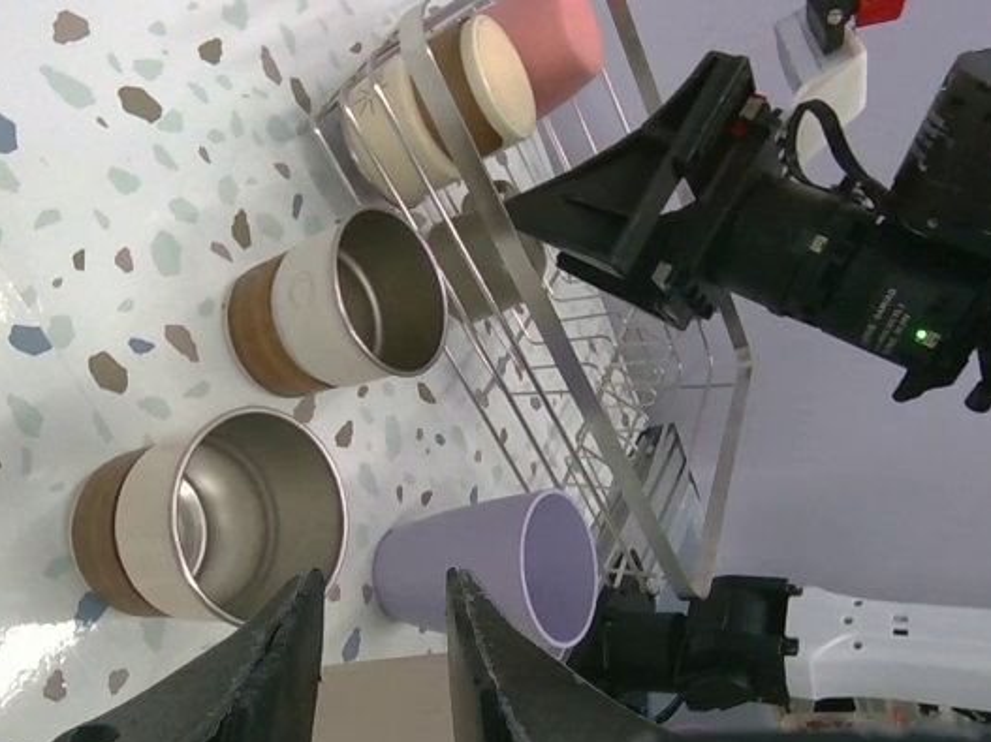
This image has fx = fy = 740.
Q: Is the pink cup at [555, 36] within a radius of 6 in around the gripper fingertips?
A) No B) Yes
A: A)
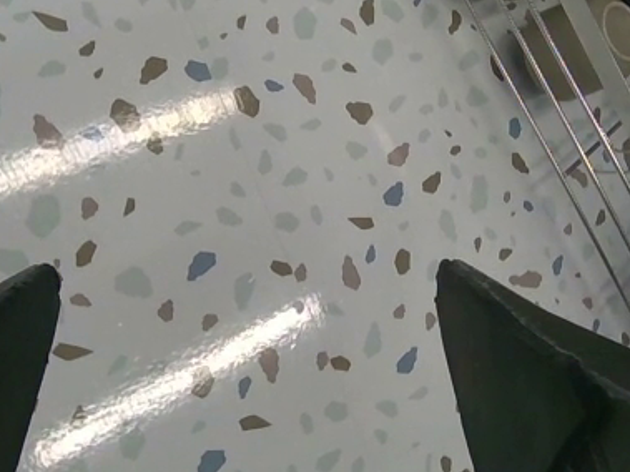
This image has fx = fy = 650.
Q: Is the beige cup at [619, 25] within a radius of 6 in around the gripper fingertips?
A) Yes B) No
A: B)
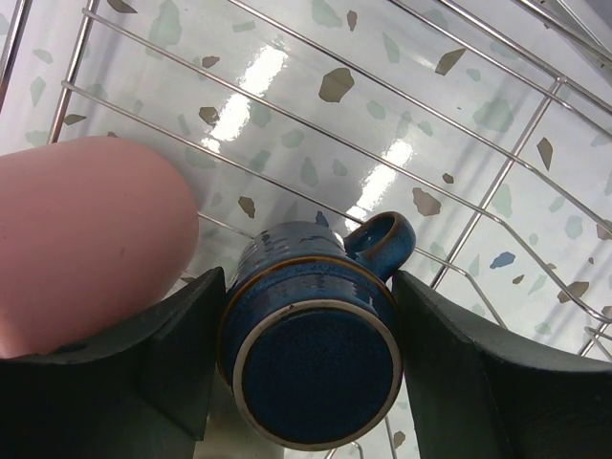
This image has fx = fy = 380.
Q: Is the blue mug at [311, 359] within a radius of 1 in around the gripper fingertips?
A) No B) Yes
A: A)
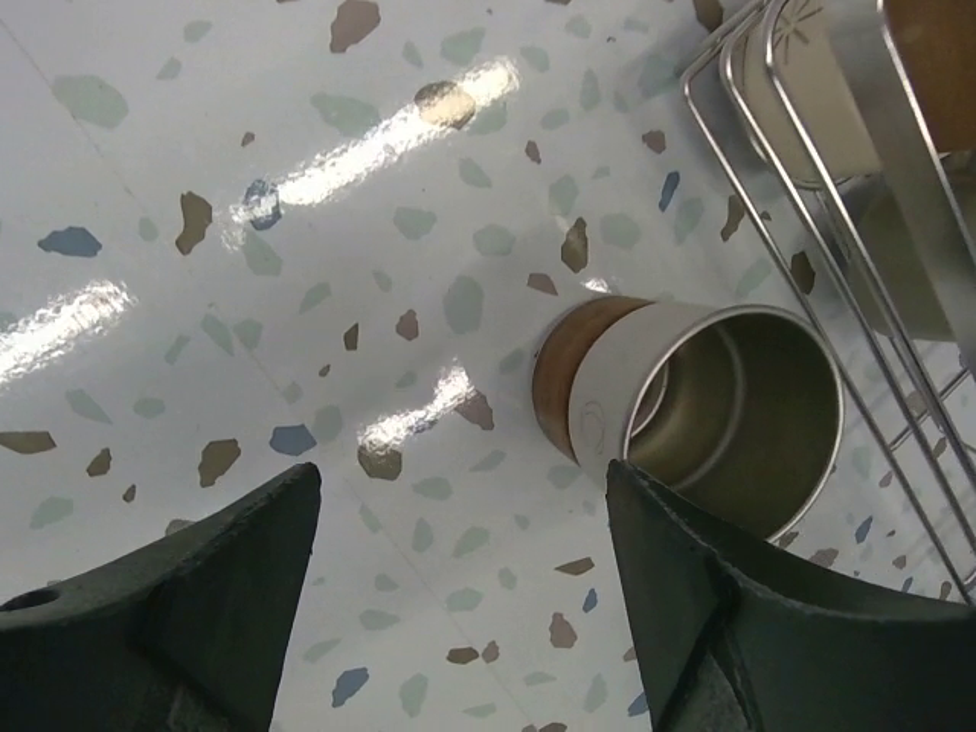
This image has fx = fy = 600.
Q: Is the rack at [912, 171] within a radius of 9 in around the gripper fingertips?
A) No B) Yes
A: B)
